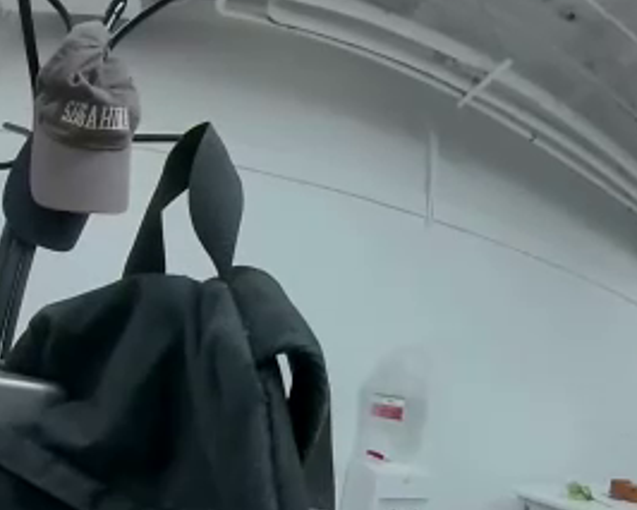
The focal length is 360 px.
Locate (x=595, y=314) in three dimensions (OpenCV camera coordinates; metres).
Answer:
(2.055, 0.349, 2.389)

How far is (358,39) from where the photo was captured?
1.72 meters

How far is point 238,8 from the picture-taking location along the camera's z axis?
1634 mm

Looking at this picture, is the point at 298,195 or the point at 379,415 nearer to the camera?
the point at 379,415

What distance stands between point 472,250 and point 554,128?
91.0cm

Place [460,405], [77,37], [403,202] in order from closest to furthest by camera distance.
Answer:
[77,37] → [460,405] → [403,202]

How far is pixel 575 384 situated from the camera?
215.9 centimetres

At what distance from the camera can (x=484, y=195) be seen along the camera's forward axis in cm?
228.6

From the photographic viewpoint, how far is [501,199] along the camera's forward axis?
2.33m

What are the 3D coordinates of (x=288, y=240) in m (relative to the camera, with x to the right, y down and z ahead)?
(-0.142, -0.071, 1.760)

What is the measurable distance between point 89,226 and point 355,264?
1284 mm

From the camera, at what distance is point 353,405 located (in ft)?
5.28

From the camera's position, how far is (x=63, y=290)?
134.0 centimetres

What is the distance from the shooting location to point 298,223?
1.80 m

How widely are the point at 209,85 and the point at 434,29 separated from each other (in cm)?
116.8

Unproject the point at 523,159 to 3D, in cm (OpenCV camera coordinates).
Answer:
(146.8, -72.2, 253.3)

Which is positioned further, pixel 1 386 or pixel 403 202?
pixel 403 202

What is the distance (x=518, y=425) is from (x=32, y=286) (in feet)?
8.84

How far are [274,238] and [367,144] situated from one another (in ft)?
2.67

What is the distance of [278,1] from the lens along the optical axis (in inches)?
62.13

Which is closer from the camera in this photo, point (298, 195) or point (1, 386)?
point (1, 386)

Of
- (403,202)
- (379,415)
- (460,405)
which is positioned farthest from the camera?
(403,202)

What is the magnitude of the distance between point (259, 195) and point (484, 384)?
5.220 feet
